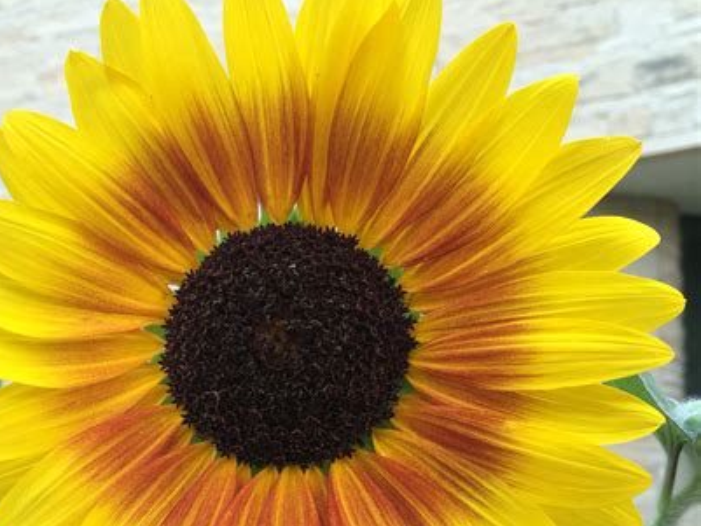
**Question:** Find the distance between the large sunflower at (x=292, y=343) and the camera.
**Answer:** 28.7 cm

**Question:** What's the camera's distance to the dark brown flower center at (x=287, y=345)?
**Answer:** 28.7 cm

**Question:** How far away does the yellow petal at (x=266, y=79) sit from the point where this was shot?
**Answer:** 28.0 cm

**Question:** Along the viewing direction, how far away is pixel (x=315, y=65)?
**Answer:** 27.8 cm

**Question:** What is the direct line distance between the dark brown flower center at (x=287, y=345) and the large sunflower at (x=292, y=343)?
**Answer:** 0.1 cm

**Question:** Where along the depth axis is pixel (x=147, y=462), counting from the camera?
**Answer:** 29.8 cm

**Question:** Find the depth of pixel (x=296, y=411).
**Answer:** 28.8 cm

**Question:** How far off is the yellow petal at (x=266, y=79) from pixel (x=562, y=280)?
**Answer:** 6.9 cm

